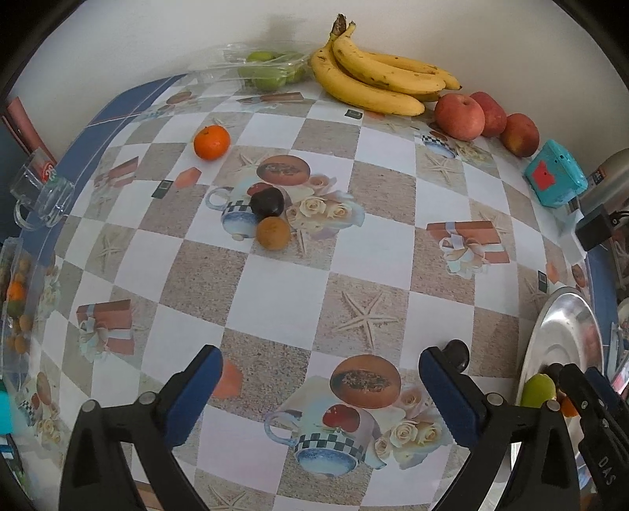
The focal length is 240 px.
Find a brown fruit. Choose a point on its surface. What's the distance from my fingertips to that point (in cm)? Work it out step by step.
Where the fingertips would meet: pixel (317, 339), depth ≈ 13.1 cm
Brown fruit: pixel (274, 229), depth ≈ 17.2 cm
Forward = object depth − fingertip depth = 17.2 − 13.1 = 4.1 cm
Right of the fingertips ≈ -3.2 cm
Down from the fingertips ≈ -6.9 cm
Total distance = √(forward² + right² + down²) = √(4.1² + (-3.2)² + (-6.9)²) = 8.6 cm
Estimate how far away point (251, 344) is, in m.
0.165
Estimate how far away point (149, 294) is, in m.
0.172
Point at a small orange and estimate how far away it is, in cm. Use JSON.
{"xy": [212, 140], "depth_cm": 19.7}
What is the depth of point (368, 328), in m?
0.173
